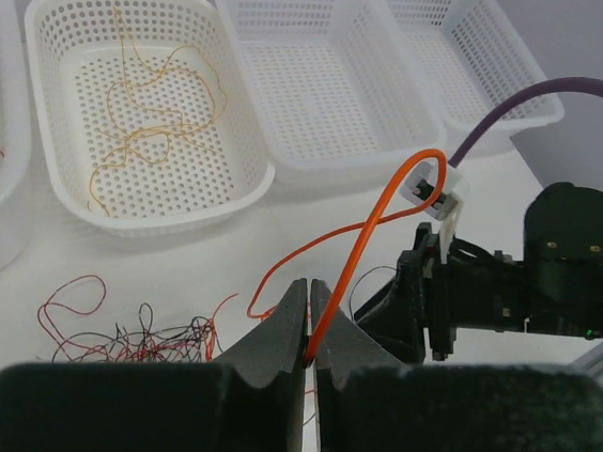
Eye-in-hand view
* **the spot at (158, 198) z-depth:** 0.533 meters
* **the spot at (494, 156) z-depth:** 0.753 meters
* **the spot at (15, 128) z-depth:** 0.370 meters
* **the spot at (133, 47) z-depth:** 0.623 meters
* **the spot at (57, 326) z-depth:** 0.442 meters
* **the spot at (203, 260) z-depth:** 0.517 meters
